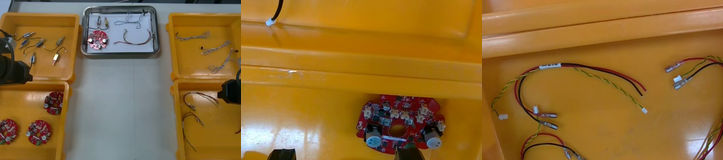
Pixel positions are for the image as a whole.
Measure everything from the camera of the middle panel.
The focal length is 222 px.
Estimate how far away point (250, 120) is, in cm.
24.2
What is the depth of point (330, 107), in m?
0.240
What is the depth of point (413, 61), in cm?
15.9
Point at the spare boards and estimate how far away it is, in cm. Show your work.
Location: (398, 125)
Endpoints: (358, 123), (445, 127)
Apparent size = sqrt((445 - 358)^2 + (127 - 123)^2) = 87 px
Actual size ≈ 9.1 cm
Distance from the camera = focal length * actual size / apparent size = 222 * 9.1 / 87 = 23.2 cm
